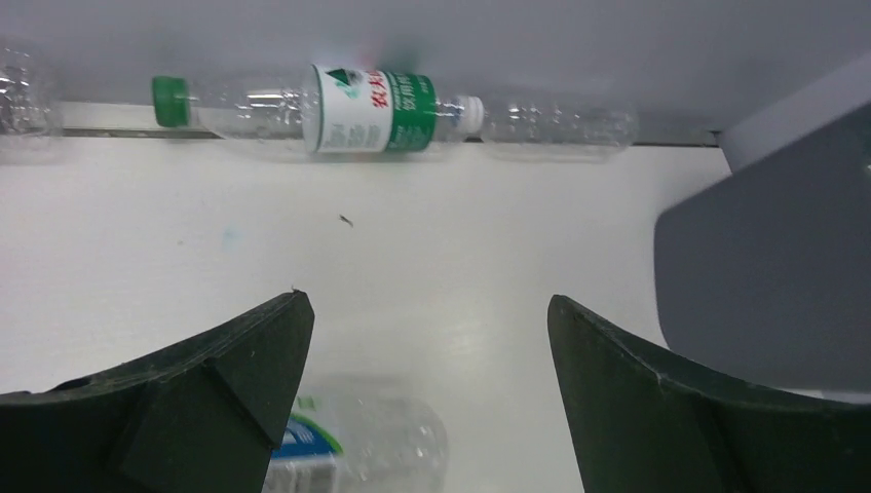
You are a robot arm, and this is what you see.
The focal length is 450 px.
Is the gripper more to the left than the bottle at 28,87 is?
No

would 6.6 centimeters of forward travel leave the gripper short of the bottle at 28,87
Yes

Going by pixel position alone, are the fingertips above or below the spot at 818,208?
Below

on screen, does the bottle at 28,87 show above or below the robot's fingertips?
Above

